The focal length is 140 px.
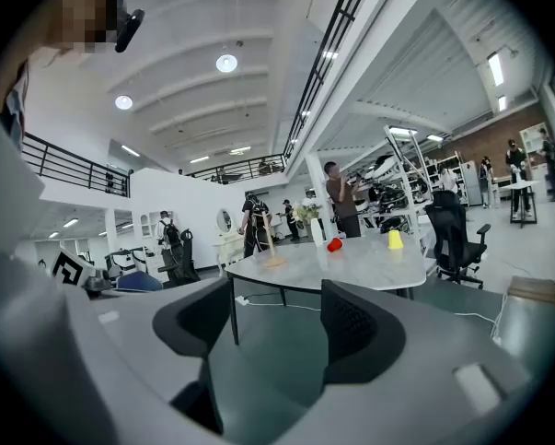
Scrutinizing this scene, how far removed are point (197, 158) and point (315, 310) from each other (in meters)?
9.219

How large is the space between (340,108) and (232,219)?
3.300 m

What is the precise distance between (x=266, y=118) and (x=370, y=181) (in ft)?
21.698

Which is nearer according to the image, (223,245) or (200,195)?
(223,245)

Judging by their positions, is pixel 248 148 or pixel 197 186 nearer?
pixel 197 186

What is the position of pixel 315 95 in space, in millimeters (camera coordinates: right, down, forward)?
(824, -2693, 2241)

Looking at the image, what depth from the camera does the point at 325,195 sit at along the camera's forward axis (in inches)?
122.22

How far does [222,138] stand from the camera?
6.596m

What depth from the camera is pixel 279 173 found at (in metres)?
5.565

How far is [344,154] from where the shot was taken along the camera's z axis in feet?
12.451

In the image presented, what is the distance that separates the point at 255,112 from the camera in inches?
211.47

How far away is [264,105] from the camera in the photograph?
5034mm

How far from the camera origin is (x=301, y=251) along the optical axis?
1.031 m

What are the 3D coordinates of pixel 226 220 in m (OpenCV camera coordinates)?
(-1.367, -0.041, 3.623)

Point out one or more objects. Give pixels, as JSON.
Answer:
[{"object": "tree", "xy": [270, 244]}]

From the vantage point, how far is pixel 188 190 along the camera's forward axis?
368.2 centimetres

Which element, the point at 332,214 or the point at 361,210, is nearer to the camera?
the point at 361,210

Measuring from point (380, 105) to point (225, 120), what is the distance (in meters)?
6.249
